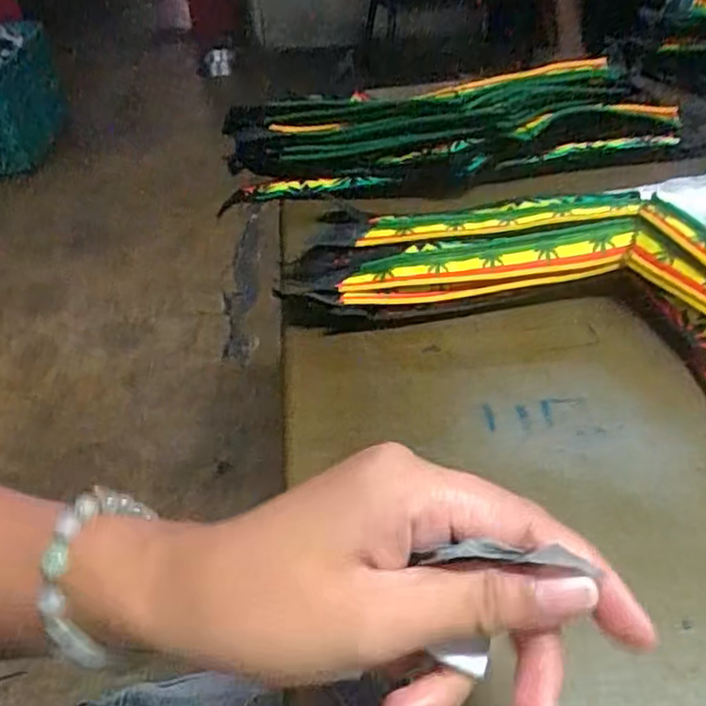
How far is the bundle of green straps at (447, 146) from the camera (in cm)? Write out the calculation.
Opposite edges: (229, 167), (677, 105)
Actual size ≈ 34.4 cm
Size in the image = √((677 − 229)² + (167 − 105)²) = 452 px
Focal length ≈ 670 px
Distance = focal length × actual size / size in the image = 670 × 34.4 / 452 = 51.0 cm
